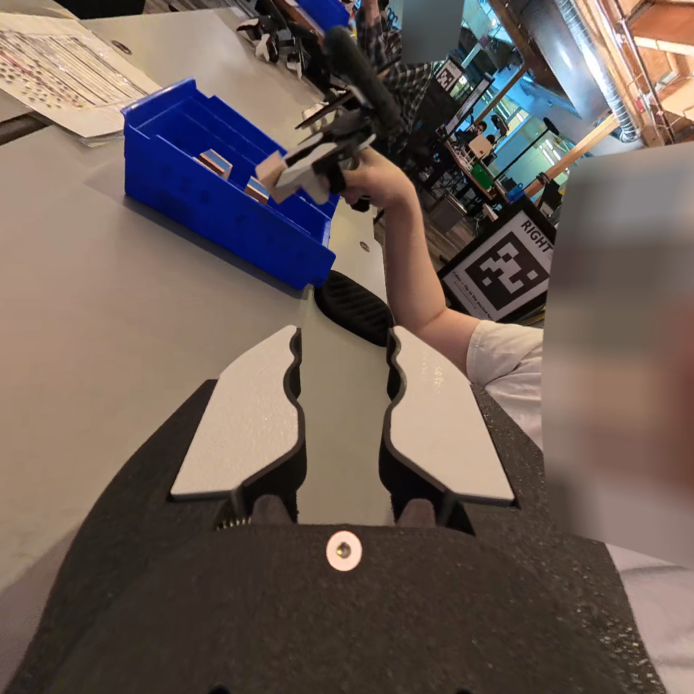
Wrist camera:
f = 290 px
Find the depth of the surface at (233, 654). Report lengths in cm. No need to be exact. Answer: roughly 4 centimeters
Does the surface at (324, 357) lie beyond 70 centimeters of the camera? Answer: no
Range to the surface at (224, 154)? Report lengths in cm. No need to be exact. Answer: roughly 51 centimeters
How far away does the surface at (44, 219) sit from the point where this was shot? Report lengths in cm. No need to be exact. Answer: roughly 30 centimeters
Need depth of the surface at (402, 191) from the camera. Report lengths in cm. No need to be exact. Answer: roughly 41 centimeters
